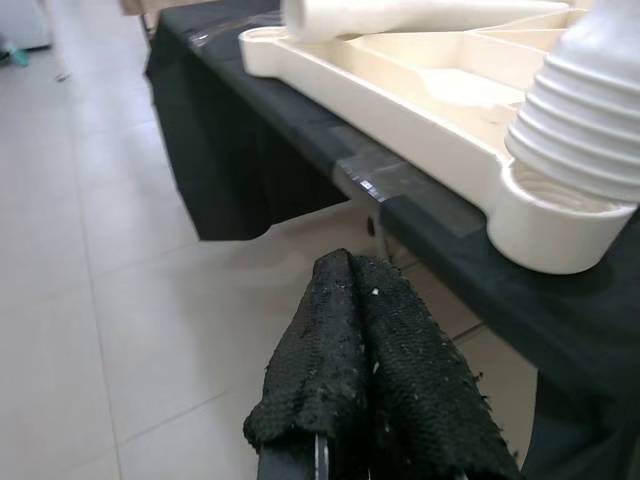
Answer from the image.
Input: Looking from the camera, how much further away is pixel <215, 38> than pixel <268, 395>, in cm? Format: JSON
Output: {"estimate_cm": 57.2}
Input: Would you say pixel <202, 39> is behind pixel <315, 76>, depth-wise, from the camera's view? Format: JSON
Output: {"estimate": true}
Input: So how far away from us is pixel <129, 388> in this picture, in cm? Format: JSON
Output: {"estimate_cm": 96.7}
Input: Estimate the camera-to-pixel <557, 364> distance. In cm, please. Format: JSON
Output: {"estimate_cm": 18.2}
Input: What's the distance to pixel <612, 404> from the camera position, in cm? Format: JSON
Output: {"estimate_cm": 16.5}
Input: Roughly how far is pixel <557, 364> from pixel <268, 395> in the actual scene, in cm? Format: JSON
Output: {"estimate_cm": 16.8}
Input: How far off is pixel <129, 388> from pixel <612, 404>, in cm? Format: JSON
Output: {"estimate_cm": 103.0}
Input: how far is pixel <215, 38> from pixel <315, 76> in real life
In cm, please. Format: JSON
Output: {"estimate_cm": 35.3}
